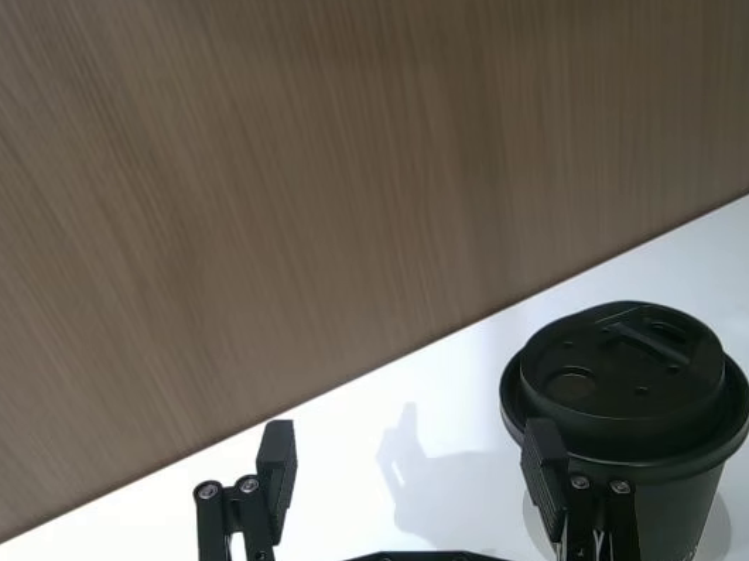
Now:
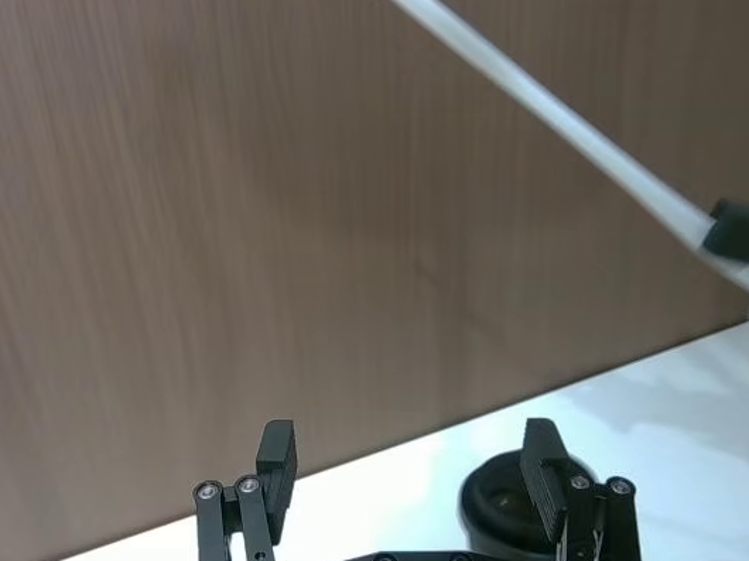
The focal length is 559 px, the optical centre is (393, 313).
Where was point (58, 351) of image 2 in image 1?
out of view
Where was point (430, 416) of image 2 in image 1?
[464, 301]
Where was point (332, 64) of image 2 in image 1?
out of view
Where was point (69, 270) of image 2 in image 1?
out of view
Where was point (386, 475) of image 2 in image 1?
[418, 378]
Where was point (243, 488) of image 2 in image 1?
on the gripper
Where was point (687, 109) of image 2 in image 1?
out of view
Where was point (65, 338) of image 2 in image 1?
out of view
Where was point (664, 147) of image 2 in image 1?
out of view
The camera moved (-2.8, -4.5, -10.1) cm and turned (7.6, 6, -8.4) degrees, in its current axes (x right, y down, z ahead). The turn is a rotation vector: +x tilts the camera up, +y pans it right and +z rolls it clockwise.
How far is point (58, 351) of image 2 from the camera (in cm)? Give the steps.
Match in image 1: out of view, so can't triangulate
Estimated depth ≈ 36.0 cm
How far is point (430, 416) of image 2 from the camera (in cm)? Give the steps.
Match in image 1: (464, 301)
Lens distortion: small
Without the rotation = (464, 301) rotated by (-7.6, -6, 8.4) degrees = (401, 381)
Parallax in y = 381 - 416 = -35 px
Pixels from centre = 381 - 313 = 68 px
Depth = (focal length × move down - pixels from centre × move ahead) / parallax = (559 × (-4.5) - 68 × (-10.1)) / (-35) = (-2515.5 - (-686.8)) / (-35) = -1828.7 / (-35) = 52.2 cm
